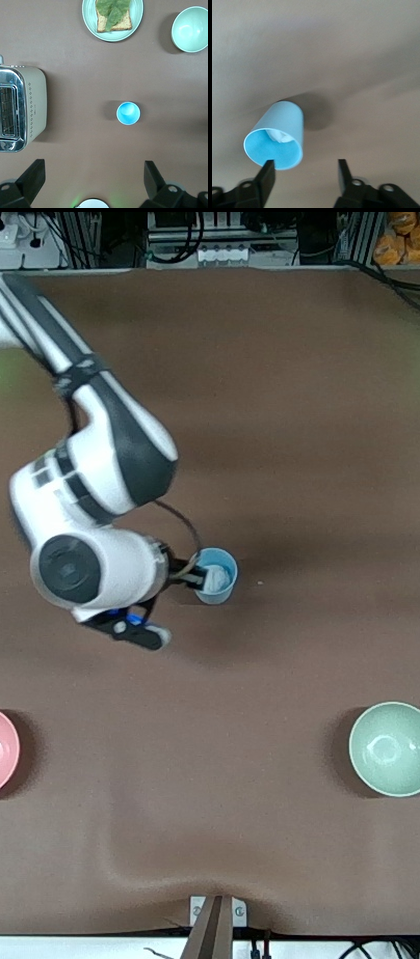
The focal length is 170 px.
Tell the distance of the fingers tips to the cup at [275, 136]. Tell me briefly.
Looks like 11.0 centimeters.
